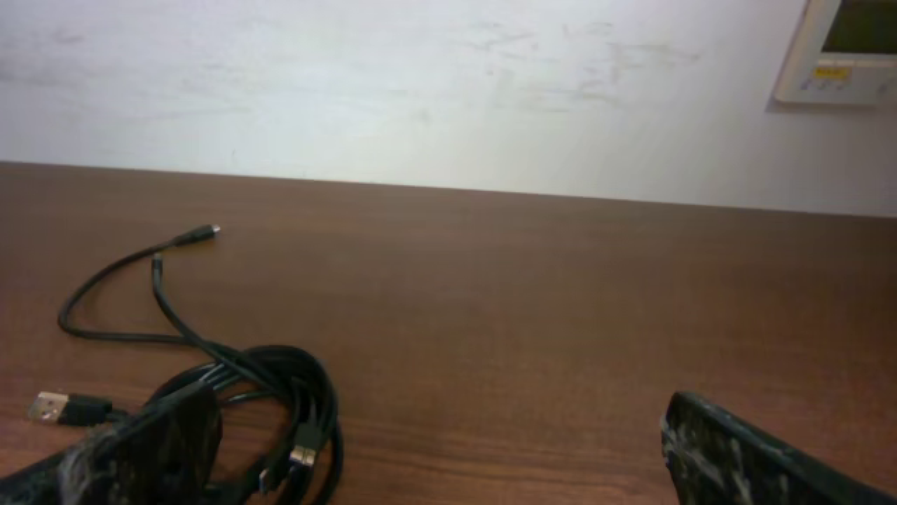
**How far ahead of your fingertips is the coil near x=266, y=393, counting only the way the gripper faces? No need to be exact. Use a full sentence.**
To be level with the coil near x=266, y=393, the gripper must still advance 17 cm.

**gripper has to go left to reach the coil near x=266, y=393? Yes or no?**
Yes

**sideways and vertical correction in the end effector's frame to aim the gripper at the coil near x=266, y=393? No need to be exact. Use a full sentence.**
Move the gripper 12 cm to the left and 14 cm down.

